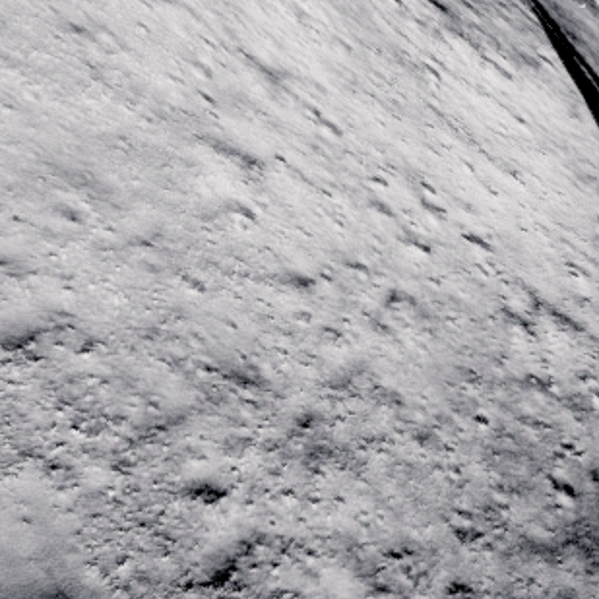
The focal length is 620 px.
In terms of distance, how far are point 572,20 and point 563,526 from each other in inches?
2362

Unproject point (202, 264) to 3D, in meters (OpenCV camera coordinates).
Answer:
(-1.62, -0.69, 11.35)

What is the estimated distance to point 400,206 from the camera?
16.3m

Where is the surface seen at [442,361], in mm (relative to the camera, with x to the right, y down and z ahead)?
(3438, 1410, 14634)

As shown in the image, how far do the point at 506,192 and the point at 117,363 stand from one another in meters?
15.4

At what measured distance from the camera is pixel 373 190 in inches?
619

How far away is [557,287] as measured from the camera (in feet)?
64.6

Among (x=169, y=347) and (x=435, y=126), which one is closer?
(x=169, y=347)

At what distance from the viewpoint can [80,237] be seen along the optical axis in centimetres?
998

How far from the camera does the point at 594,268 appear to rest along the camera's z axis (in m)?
21.9

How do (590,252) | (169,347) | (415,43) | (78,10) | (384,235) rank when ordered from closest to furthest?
1. (169,347)
2. (78,10)
3. (384,235)
4. (415,43)
5. (590,252)

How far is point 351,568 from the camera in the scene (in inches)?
420

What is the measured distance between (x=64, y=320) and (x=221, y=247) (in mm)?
3309

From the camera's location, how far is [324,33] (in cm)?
1725

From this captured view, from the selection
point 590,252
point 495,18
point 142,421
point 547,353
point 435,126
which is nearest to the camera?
point 142,421

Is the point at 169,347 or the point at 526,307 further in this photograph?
the point at 526,307

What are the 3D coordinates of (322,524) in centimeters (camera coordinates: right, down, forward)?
(47, 353, 1071)

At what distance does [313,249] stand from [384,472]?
4.67 meters

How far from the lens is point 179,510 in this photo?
931cm

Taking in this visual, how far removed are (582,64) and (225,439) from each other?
40.7 m

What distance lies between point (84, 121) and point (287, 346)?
5.26m

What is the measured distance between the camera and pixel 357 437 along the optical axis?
12.1 meters

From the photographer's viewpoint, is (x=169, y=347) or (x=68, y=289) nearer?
(x=68, y=289)
